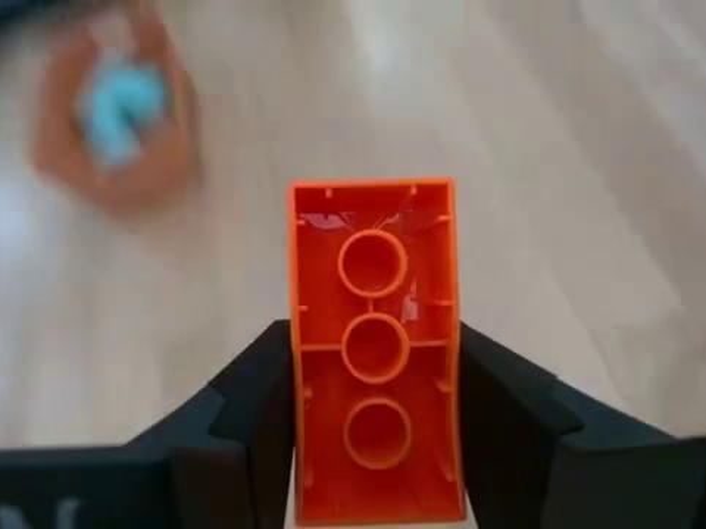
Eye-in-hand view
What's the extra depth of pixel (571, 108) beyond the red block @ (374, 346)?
~20.2 centimeters
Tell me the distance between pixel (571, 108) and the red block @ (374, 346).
~26.5 centimeters
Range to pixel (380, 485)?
~9.1 centimeters
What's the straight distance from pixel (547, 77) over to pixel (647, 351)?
~18.0 centimeters
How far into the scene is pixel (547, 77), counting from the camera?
~30.9 centimeters
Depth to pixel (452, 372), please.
~9.2 centimeters
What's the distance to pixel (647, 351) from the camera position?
~23.0 centimeters
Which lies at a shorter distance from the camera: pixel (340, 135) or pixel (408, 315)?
Pixel (408, 315)
